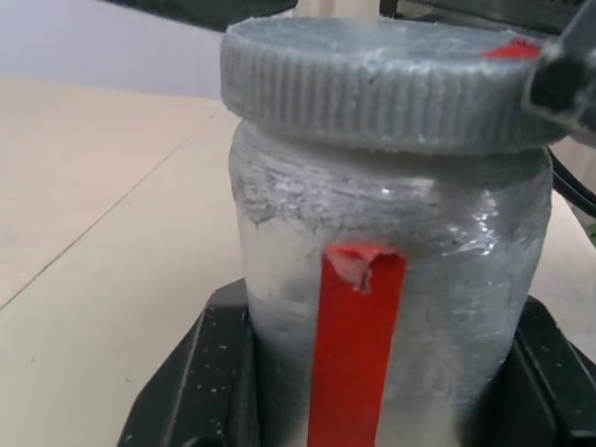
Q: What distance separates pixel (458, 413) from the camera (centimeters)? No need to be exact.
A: Looks like 7 centimeters.
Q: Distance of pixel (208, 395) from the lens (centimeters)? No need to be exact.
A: I'd say 6 centimeters.
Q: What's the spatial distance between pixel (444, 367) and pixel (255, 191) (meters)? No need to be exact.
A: Estimated: 0.03 meters.
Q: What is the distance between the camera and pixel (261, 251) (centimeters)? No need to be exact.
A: Somewhere near 6 centimeters.
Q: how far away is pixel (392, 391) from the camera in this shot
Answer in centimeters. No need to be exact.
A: Close to 6 centimeters.
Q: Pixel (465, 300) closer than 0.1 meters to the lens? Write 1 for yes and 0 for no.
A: 1
